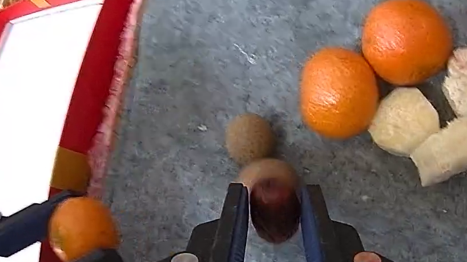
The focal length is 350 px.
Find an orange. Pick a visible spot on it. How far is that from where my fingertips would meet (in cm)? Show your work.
Where the fingertips would meet: at (272, 200), depth: about 12.9 cm
Orange: at (338, 86), depth: about 12.5 cm
Ahead = object depth - fingertip depth = 12.5 - 12.9 = -0.4 cm
Right of the fingertips: about 2.4 cm
Down from the fingertips: about -4.3 cm
Total distance = sqrt(ahead^2 + right^2 + down^2) = sqrt((-0.4)^2 + 2.4^2 + (-4.3)^2) = 4.9 cm
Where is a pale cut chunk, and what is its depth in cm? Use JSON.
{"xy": [459, 148], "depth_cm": 10.5}
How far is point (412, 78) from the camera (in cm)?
12.4
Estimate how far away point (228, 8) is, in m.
0.18
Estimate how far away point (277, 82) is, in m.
0.16
